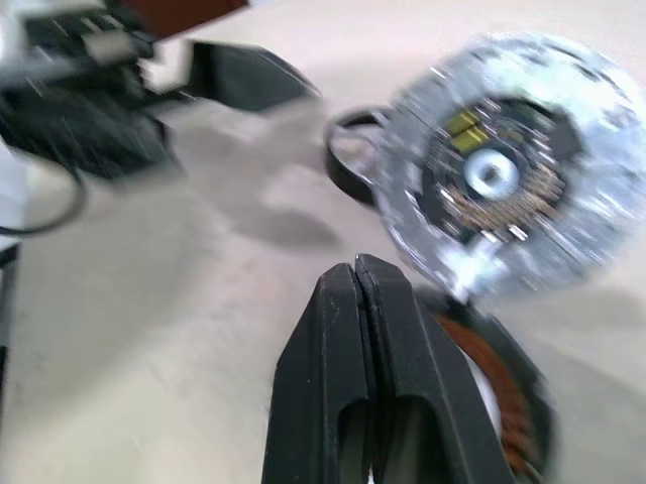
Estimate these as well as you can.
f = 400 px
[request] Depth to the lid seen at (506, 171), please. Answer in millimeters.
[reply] 131 millimeters
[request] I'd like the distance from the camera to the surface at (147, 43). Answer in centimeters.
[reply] 18.9 centimeters
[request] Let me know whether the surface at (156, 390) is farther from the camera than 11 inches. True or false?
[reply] false
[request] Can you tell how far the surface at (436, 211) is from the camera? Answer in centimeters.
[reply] 14.1 centimeters
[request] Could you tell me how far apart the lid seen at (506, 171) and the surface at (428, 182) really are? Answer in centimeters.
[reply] 2.6 centimeters
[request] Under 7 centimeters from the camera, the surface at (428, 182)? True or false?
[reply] false
